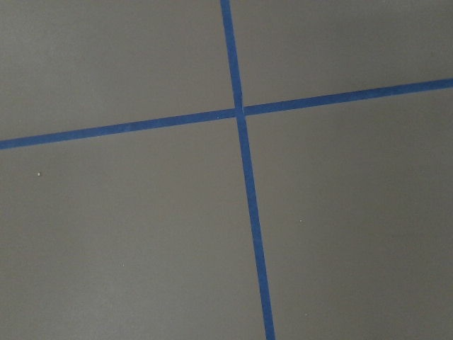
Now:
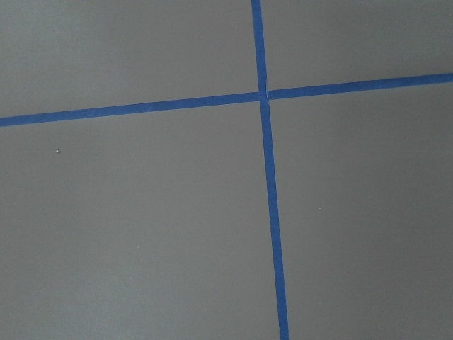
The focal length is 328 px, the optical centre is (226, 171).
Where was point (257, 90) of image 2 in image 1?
[233, 106]
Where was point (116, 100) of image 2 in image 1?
[95, 122]
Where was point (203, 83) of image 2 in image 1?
[180, 101]
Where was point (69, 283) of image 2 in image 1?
[56, 304]
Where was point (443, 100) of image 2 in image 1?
[416, 108]
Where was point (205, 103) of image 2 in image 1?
[183, 121]
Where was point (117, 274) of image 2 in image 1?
[104, 293]
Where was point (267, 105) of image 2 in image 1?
[244, 121]
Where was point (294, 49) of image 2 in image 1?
[268, 65]
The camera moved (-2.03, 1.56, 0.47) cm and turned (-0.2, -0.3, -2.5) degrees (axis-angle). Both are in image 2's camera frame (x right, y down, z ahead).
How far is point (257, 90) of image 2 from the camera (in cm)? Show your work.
In image 1: (233, 106)
Lens distortion: small
Corrected for the turn = (233, 106) rotated by (0.2, 0.3, 2.5) degrees = (238, 105)
Disparity in x = 238 - 257 = -19 px
Pixels from centre = 238 - 226 = 12 px
Depth = (focal length * move right - pixels from centre * move ahead) / disparity = (328 * (-2.03) - 12 * 0.47) / (-19) = (-665.84 - 5.64) / (-19) = -671.48 / (-19) = 35.3 cm
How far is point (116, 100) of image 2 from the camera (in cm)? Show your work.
In image 1: (95, 122)
Lens distortion: small
Corrected for the turn = (95, 122) rotated by (0.2, 0.3, 2.5) degrees = (99, 115)
Disparity in x = 99 - 116 = -17 px
Pixels from centre = 99 - 226 = -127 px
Depth = (focal length * move right - pixels from centre * move ahead) / disparity = (328 * (-2.03) - (-127) * 0.47) / (-17) = (-665.84 - (-59.69)) / (-17) = -606.15 / (-17) = 35.7 cm
